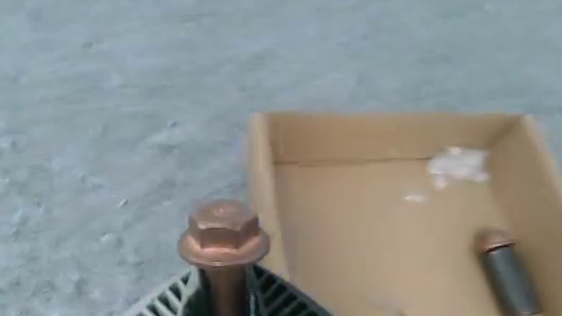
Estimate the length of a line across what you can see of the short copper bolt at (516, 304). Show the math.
True size ≈ 1.7 cm
Edges: (502, 310), (536, 296)
Apparent size = √((536 - 502)² + (310 - 296)²) = 37 px
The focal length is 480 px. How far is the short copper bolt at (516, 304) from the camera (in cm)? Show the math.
Distance = focal length · true size / apparent size = 480 · 1.7 / 37 = 22.1 cm
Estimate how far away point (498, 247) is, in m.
0.246
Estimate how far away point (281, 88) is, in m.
0.300
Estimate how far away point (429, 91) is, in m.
0.315
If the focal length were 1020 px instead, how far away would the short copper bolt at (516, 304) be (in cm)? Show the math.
Distance = focal length · true size / apparent size = 1020 · 1.7 / 37 = 46.9 cm
